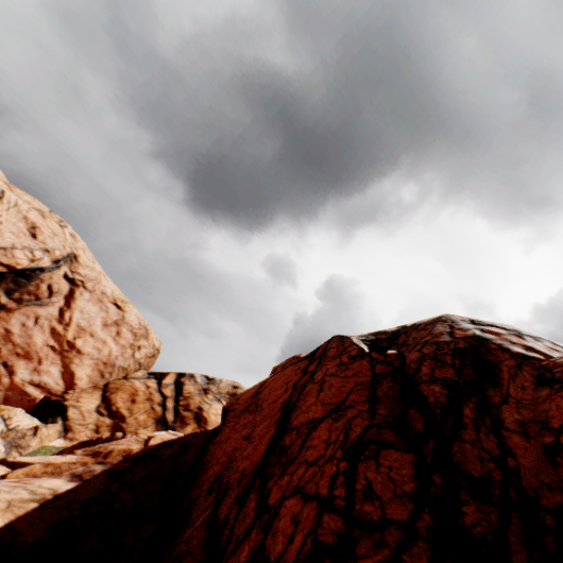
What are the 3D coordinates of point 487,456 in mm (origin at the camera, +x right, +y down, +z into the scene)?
(4508, 3832, 7141)

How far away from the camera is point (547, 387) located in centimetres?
815

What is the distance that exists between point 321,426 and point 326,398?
1076mm

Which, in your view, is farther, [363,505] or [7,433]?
[7,433]

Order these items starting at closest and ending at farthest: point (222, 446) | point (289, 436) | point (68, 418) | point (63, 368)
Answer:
point (289, 436) → point (222, 446) → point (68, 418) → point (63, 368)

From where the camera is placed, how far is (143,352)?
41645mm

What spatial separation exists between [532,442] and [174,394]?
36.3 metres

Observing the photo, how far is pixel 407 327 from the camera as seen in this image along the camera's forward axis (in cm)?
1377

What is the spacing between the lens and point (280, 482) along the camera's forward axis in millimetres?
8080

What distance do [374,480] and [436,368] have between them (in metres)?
3.78

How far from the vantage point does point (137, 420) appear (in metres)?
33.3

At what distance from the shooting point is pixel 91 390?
115ft

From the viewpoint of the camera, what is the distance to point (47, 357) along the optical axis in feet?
110

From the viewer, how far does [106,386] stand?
1425 inches

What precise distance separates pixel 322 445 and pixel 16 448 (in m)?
26.8

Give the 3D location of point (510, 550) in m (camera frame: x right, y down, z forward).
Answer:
(4.22, 4.96, 5.94)

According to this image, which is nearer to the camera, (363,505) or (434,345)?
(363,505)

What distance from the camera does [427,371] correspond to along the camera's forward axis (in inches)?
359

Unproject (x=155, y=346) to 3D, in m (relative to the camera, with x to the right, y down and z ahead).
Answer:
(-15.85, 8.40, 43.60)

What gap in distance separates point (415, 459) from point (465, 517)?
1.36 m

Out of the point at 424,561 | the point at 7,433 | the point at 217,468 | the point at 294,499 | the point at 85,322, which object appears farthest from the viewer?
the point at 85,322

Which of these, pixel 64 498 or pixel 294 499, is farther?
pixel 64 498

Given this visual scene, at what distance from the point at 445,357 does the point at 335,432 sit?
397cm
